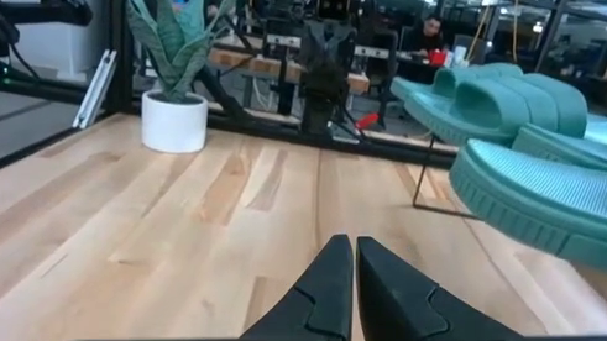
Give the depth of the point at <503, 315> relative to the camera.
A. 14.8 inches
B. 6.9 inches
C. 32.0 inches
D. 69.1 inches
A
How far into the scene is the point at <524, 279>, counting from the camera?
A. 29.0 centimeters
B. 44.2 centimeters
B
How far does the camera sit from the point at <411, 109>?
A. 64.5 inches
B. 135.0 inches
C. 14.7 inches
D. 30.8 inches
C
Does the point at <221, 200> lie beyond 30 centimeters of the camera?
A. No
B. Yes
B
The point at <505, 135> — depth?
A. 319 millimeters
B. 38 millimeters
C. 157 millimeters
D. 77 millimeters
A
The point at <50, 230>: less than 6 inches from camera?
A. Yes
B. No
B
